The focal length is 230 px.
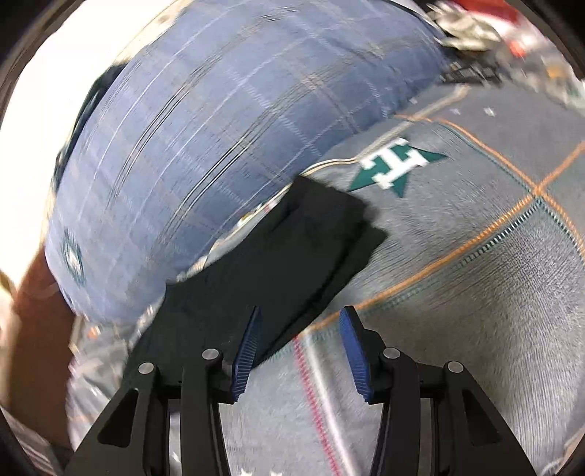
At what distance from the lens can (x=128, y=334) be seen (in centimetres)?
46.2

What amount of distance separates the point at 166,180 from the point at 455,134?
409 millimetres

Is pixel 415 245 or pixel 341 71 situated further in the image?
pixel 341 71

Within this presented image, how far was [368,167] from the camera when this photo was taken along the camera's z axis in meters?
0.213

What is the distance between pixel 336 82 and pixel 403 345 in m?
0.343

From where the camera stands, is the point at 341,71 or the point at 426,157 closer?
the point at 426,157

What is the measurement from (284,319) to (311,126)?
273 mm

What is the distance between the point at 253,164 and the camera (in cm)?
32.4

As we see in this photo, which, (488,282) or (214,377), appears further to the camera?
(488,282)

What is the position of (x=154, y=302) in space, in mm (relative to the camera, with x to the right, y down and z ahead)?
(-324, 116, 431)

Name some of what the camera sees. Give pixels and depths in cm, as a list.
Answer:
- grey bedsheet (475,293): 9.9 cm

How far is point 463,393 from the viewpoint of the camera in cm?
5.0

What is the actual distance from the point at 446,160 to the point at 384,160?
6.6cm

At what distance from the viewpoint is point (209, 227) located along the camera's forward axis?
367 mm

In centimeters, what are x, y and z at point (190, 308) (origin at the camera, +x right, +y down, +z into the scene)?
(-14.4, 7.7, 27.4)

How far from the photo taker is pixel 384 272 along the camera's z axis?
0.494ft

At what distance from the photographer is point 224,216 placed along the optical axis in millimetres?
361

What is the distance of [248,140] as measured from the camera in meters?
0.305
